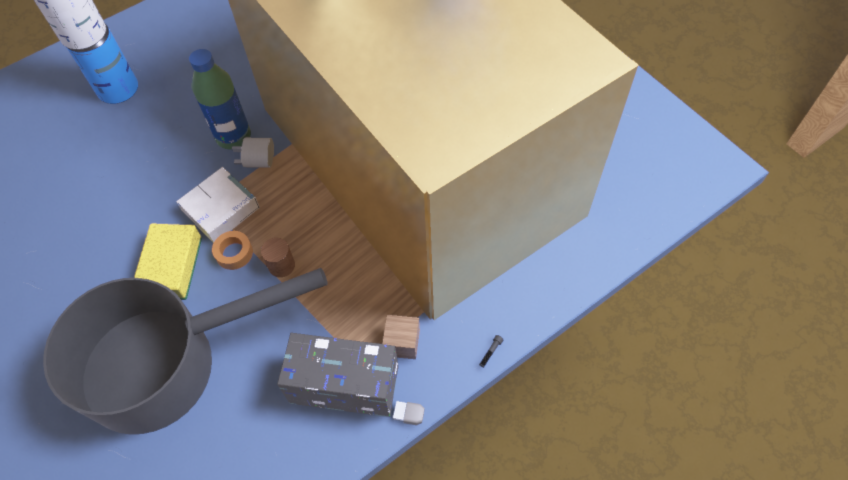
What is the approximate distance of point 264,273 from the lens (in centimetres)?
97.3

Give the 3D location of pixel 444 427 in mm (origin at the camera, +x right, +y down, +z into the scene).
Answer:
(50, 456, 1724)

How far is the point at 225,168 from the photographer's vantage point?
106.2cm

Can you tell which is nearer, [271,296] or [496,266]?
[271,296]

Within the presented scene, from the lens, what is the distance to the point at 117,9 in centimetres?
247.1

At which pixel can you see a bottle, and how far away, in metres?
[218,101], 0.987 metres

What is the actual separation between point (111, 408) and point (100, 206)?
0.312 metres

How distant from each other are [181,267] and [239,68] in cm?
38.7

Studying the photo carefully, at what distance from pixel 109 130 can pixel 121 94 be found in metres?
0.061

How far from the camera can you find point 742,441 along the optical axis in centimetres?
168.8

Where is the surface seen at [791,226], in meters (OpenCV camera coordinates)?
(1.023, -0.038, 1.973)

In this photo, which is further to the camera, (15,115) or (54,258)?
(15,115)

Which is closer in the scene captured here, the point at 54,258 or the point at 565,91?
the point at 565,91

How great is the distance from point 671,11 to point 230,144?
185.1 cm

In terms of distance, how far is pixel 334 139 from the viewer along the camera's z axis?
0.846 metres

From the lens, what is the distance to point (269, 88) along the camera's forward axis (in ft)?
3.287

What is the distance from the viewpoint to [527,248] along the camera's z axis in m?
0.947

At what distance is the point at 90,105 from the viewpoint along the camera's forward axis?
1.130 meters
